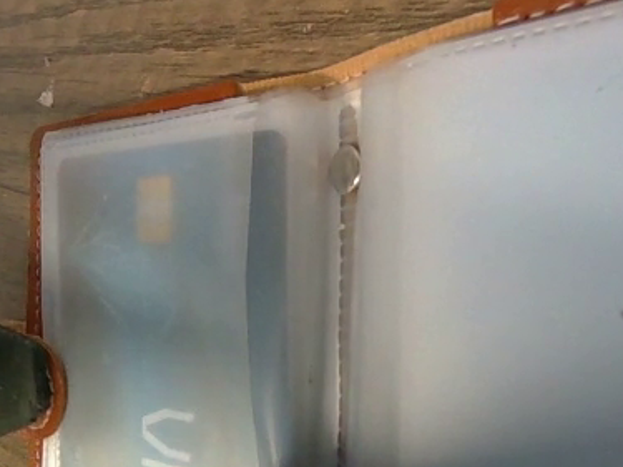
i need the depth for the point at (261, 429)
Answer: Approximately 95 mm.
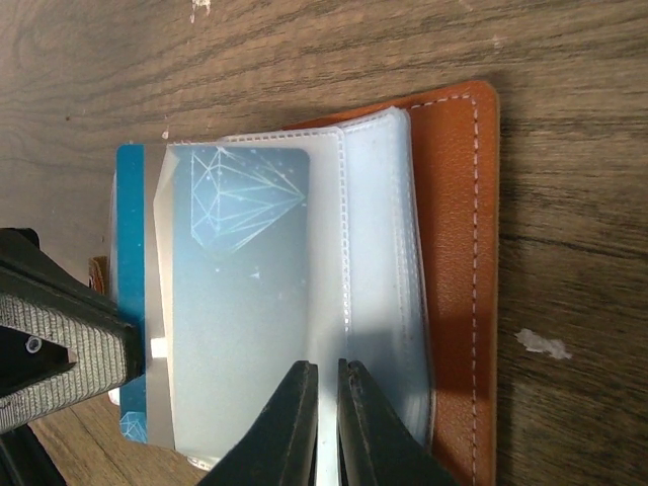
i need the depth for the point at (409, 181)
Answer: Approximately 85 mm.
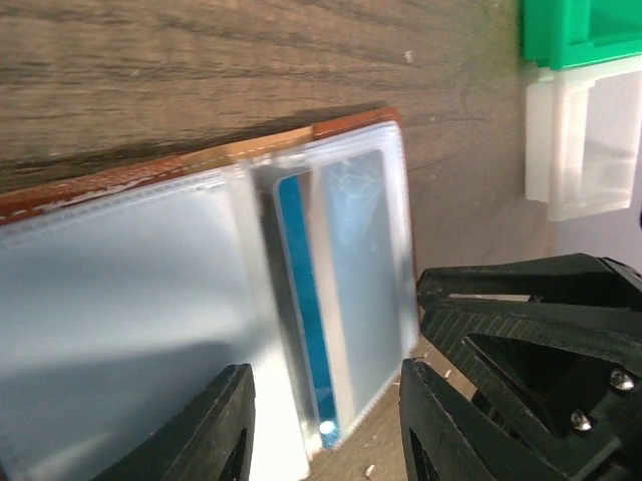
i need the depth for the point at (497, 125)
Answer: Approximately 277 mm.
